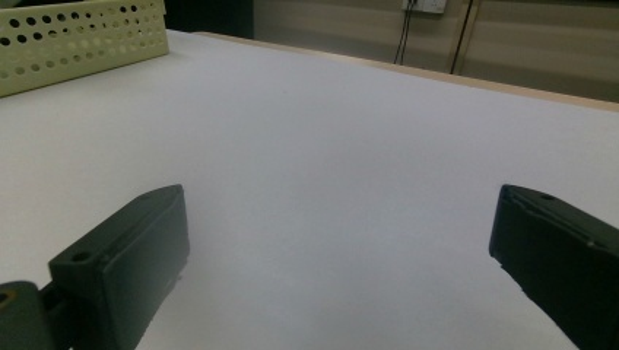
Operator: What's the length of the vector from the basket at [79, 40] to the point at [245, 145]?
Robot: 0.290 meters
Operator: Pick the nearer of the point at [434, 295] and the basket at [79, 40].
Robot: The point at [434, 295]
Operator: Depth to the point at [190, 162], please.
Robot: 0.246 meters
